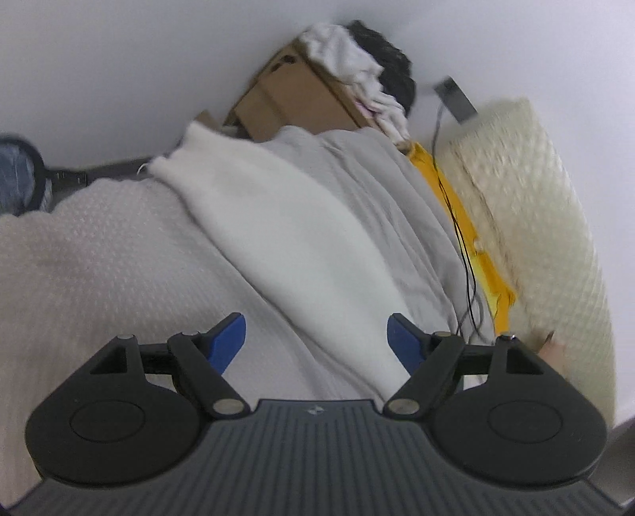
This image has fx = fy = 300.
distance between the outstretched white sleeve @ (x=286, y=230) and the cardboard box @ (x=286, y=103) - 64.2 cm
3D distance between the point at (x=401, y=119) and the point at (x=186, y=176) - 70.1 cm
measured distance the point at (x=114, y=158) to the point at (x=415, y=56) - 108.1 cm
depth to the point at (x=415, y=56) - 89.8 cm
farther target (the cardboard box @ (x=286, y=103), the outstretched white sleeve @ (x=286, y=230)) - the cardboard box
the point at (x=524, y=333) z-depth - 92.7 cm
